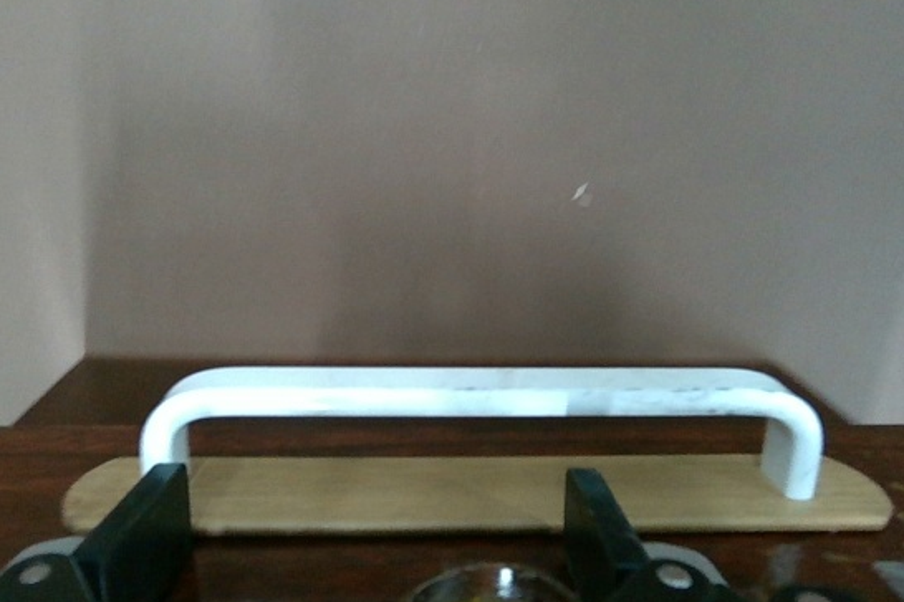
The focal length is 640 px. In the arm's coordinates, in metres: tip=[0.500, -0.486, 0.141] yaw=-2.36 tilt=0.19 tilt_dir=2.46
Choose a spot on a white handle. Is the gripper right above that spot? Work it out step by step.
White handle: pixel (416, 392)
Going straight down, the gripper lands at: (375, 496)
Error right in the picture: about 0.011 m
Error up in the picture: about 0.033 m
Picture right, in the arm's axes = (cos(yaw), sin(yaw)) = (cos(-2.36), sin(-2.36)) = (-0.710, -0.704)
Picture up, in the arm's axes = (-sin(yaw), cos(yaw)) = (0.704, -0.710)
Move = error right * picture right + error up * picture up = 0.011 * (-0.710, -0.704) + 0.033 * (0.704, -0.710) = (0.015, -0.031) m
Target = tip + move = (0.500, -0.486) + (0.015, -0.031) = (0.515, -0.517) m
Length of the move = sqrt(0.015^2 + (-0.031)^2) = 0.034 m
Lined up (within 0.02 m)? 0.034 >= 0.02, so no
